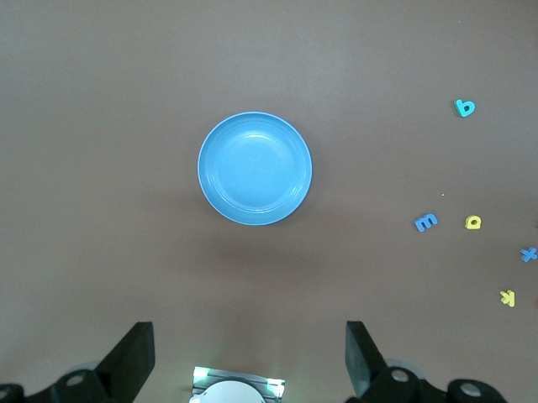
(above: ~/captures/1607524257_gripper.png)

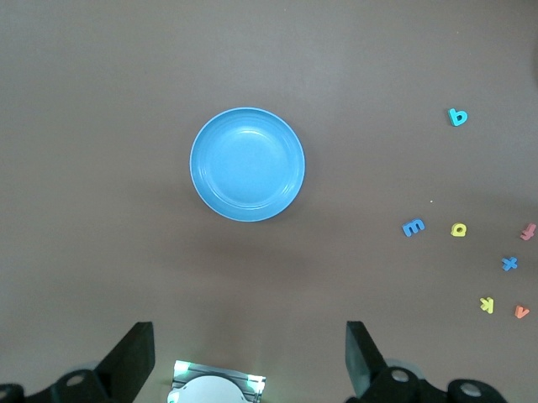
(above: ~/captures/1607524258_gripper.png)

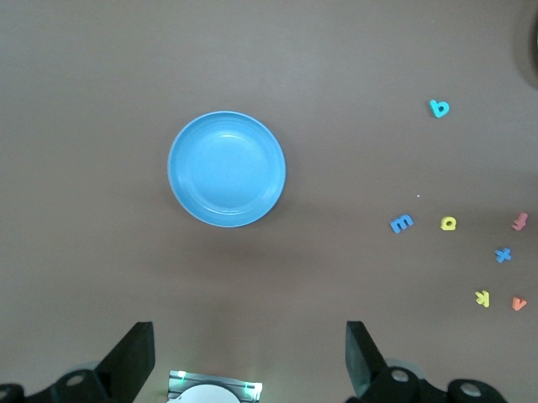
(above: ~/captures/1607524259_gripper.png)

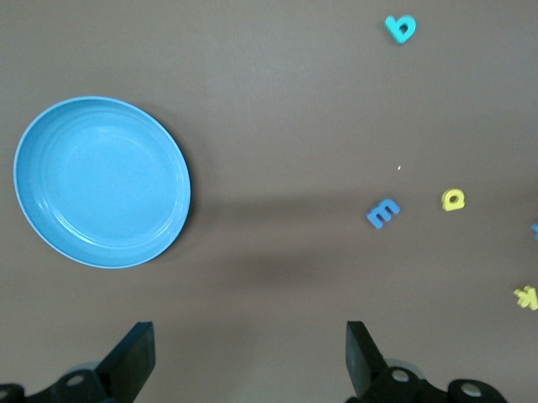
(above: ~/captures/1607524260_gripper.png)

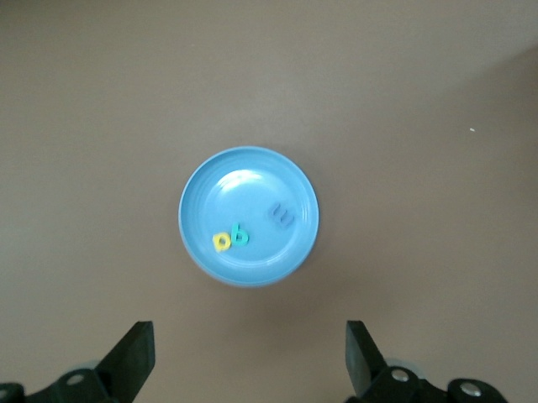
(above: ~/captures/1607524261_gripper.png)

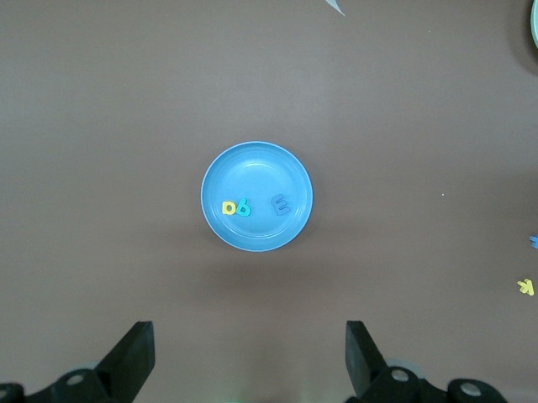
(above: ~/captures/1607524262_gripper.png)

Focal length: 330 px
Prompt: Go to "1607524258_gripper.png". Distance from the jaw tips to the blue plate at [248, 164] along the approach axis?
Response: Around 423 millimetres.

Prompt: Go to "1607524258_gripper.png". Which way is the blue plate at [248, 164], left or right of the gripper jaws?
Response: Left.

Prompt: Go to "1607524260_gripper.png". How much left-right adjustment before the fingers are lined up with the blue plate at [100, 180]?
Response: Left: 192 millimetres.

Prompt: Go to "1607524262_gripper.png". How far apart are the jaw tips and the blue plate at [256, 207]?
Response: Around 437 millimetres.

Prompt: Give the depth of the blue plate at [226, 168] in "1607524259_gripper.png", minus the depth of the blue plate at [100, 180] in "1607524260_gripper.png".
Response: 184 millimetres.

